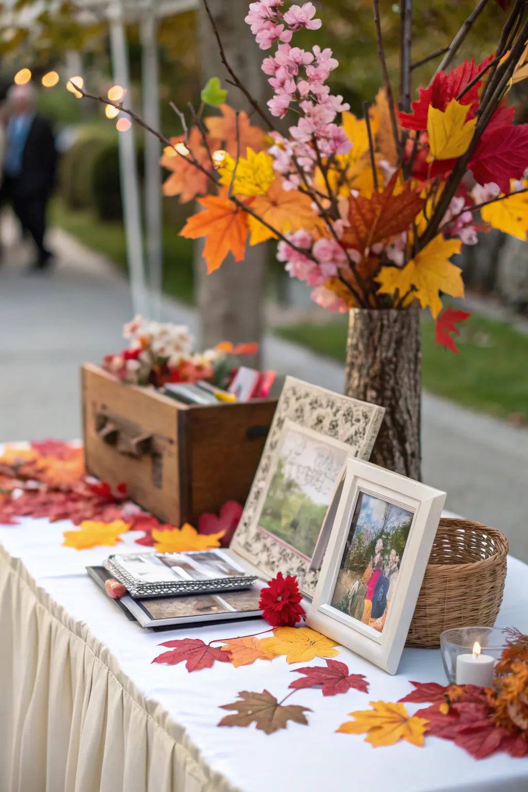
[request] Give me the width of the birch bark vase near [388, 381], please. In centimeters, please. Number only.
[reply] 11
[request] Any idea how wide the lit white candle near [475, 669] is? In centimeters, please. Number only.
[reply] 4
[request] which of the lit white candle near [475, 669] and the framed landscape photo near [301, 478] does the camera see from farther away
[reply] framed landscape photo
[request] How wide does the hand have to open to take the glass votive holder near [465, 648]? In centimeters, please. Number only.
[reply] 8
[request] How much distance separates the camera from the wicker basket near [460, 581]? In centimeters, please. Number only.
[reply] 175
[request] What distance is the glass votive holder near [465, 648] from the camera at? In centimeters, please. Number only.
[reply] 166
